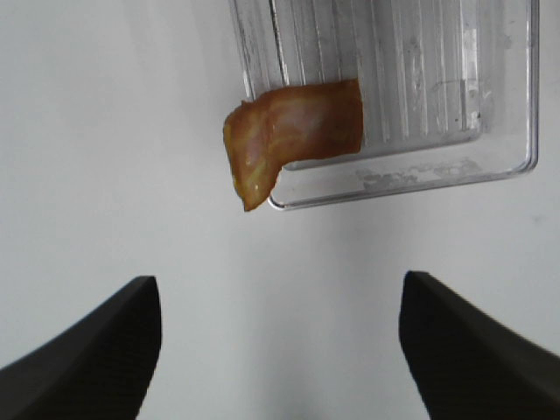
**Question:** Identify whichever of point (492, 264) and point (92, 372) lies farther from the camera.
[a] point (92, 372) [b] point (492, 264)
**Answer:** b

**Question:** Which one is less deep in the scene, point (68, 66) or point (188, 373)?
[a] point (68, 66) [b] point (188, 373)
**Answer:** a

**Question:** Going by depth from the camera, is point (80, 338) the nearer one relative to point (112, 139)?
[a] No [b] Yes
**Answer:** b

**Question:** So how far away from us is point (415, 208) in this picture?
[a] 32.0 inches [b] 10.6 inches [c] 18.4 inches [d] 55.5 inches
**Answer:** b

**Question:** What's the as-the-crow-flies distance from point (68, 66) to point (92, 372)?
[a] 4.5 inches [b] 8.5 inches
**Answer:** b

